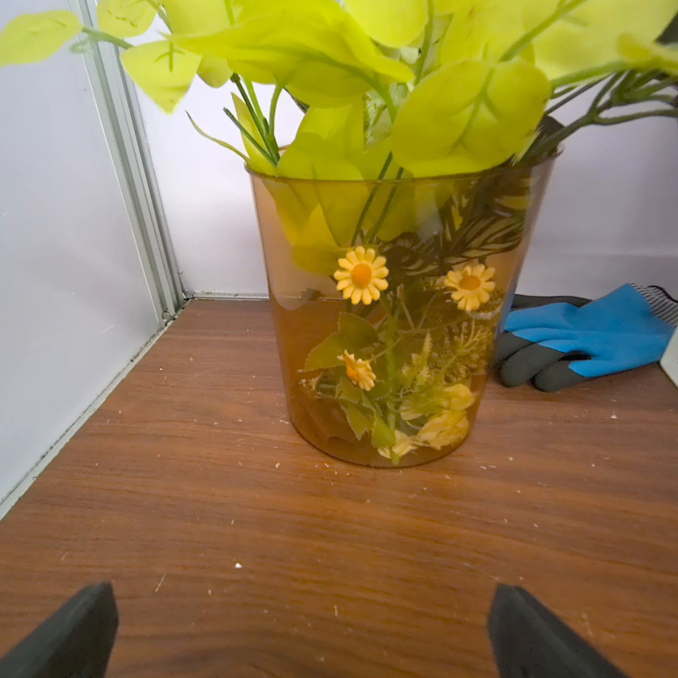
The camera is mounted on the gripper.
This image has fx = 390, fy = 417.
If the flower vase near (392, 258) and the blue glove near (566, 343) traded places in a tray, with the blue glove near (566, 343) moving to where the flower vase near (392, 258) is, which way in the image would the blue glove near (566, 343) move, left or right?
left

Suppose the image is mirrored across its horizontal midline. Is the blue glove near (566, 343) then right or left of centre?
right

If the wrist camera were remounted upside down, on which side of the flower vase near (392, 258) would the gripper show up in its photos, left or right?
right

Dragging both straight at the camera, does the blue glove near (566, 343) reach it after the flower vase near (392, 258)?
yes

